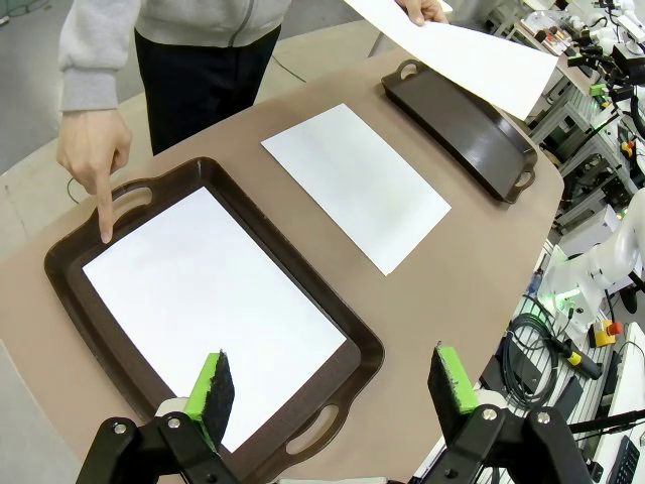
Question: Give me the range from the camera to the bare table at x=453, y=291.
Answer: 0.572 metres

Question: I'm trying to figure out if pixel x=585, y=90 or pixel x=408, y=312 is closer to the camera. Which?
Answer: pixel x=408, y=312

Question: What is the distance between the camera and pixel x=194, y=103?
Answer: 0.695 metres

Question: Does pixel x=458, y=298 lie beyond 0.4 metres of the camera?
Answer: yes

